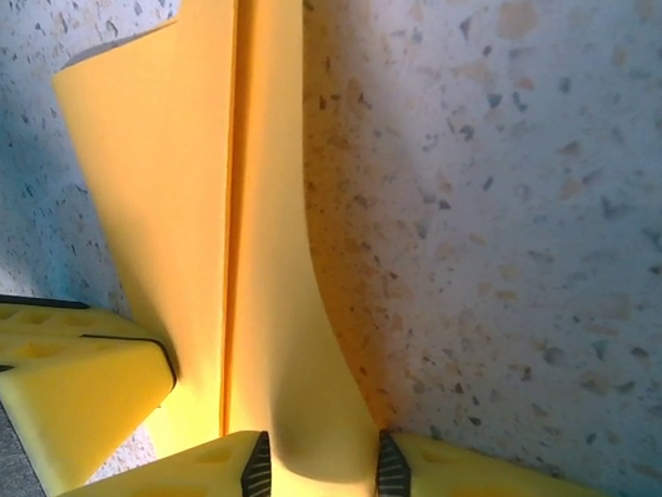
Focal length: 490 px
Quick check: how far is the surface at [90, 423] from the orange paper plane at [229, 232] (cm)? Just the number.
5.9

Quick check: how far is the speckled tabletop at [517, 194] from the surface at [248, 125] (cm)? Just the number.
4.8

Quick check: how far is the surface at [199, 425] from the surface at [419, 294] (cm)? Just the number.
8.6

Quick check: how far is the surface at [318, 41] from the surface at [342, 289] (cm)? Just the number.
4.0

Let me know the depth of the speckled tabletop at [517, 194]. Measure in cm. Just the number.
6.3

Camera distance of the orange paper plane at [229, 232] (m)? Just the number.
0.098

